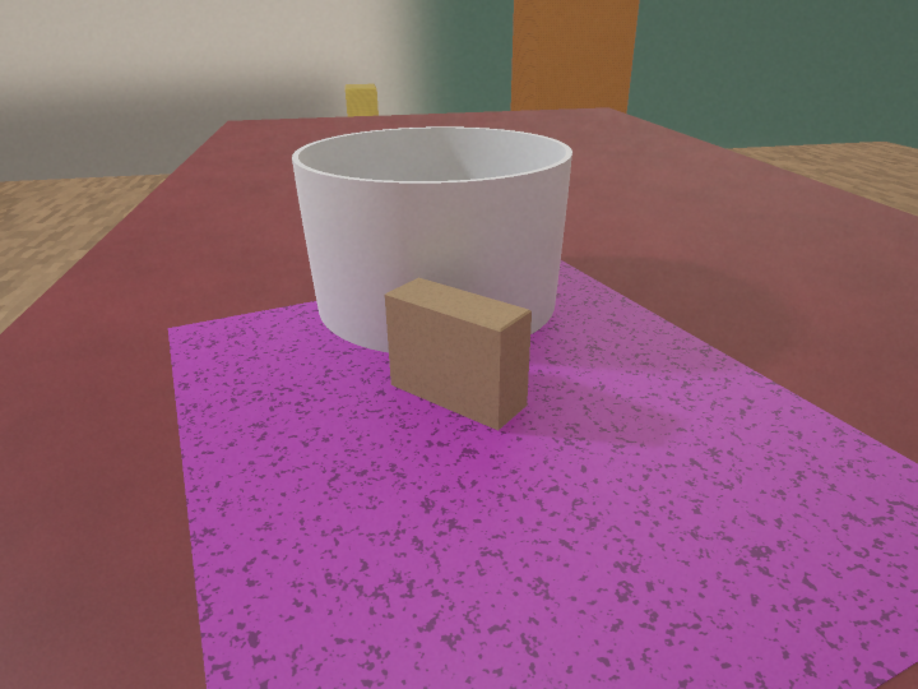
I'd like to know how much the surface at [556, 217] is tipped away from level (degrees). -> 87
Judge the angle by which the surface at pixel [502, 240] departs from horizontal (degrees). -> 88
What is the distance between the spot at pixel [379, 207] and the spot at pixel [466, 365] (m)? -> 0.081
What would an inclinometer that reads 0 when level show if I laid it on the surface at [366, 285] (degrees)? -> 87
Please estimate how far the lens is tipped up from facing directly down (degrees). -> 62
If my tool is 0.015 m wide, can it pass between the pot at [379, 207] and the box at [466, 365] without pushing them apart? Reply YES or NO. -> NO
